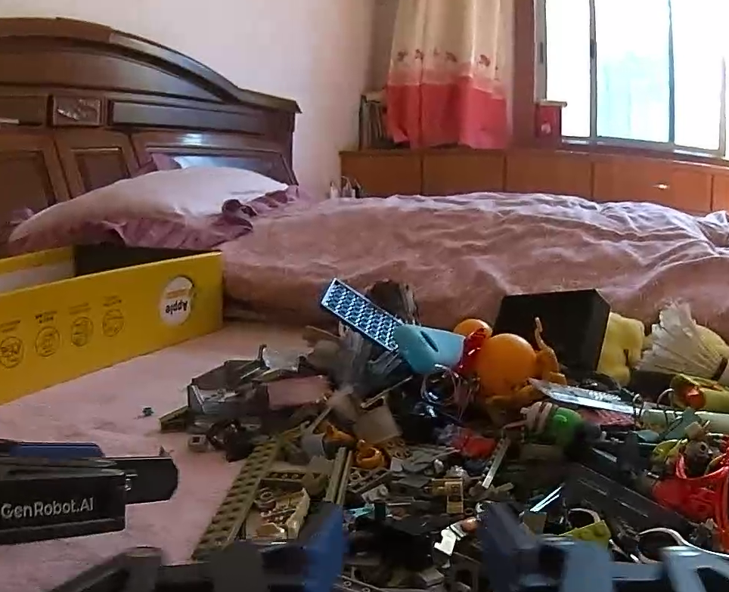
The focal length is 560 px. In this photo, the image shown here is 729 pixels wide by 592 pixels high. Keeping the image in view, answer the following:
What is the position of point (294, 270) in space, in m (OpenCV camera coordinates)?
(-0.083, -0.031, 0.668)

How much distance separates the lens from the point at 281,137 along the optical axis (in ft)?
7.286

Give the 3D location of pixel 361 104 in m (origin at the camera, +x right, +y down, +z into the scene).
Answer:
(-0.029, -1.028, 2.901)

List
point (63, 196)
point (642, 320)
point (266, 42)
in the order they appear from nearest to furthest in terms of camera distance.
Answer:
point (642, 320), point (63, 196), point (266, 42)

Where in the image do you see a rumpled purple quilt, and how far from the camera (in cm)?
(629, 255), 58.5 cm

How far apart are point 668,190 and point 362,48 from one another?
1724 mm

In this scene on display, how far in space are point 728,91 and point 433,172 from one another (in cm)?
161.8

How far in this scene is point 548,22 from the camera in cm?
268.9

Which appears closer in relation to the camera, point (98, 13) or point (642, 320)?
point (642, 320)

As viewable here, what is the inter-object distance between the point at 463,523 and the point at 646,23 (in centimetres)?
308.3

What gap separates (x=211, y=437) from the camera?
0.341 meters

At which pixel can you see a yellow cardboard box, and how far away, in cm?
[25, 339], 43.2 cm

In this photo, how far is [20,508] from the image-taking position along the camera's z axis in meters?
0.132

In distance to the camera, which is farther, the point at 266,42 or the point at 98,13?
the point at 266,42

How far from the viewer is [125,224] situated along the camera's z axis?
2.590ft

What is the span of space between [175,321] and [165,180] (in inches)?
16.14

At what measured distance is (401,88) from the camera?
275.5cm

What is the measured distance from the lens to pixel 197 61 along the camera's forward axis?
1.725 meters

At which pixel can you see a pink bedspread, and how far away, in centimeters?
(48,407), 41.1 centimeters

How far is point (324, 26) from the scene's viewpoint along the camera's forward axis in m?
2.521
